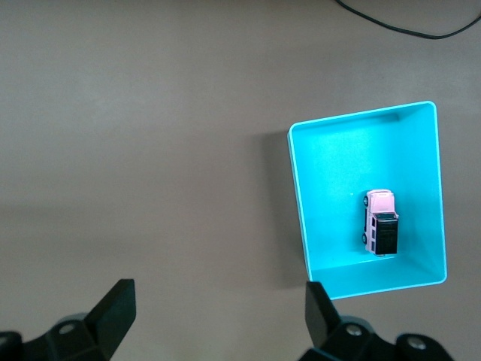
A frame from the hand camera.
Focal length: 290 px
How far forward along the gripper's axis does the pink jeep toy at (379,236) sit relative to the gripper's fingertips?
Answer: The pink jeep toy at (379,236) is 34.9 cm ahead.
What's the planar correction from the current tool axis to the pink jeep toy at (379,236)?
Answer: The in-plane displacement from the gripper axis to the pink jeep toy at (379,236) amounts to 26.3 cm right and 8.1 cm down.
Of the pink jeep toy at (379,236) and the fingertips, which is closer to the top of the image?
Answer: The pink jeep toy at (379,236) is closer to the top edge than the fingertips.
